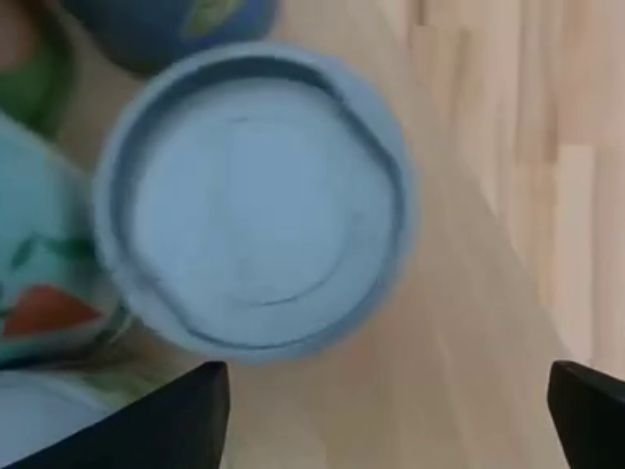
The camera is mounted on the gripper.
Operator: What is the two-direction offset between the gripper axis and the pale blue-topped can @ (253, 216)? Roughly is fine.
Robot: Left by 0.03 m, then up by 0.03 m.
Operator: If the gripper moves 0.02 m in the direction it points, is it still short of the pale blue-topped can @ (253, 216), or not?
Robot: No.
